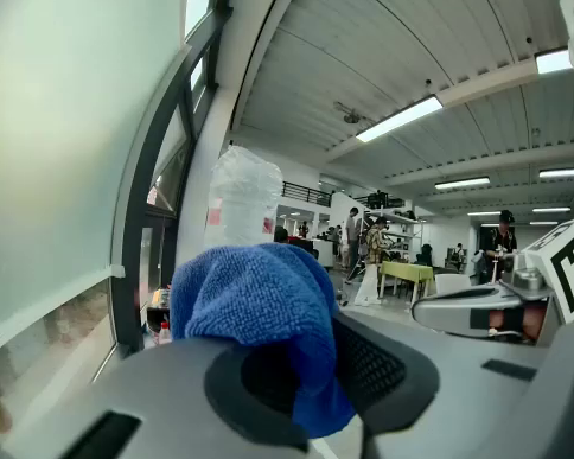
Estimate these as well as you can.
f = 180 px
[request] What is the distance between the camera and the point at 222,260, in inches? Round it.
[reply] approximately 4 in
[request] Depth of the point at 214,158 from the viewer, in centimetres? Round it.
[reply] approximately 169 cm
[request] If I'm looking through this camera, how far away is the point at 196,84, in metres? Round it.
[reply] approximately 1.38 m
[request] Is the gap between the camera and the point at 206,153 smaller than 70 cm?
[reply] no
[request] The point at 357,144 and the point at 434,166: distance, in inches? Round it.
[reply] approximately 75 in
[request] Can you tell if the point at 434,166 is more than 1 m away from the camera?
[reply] yes
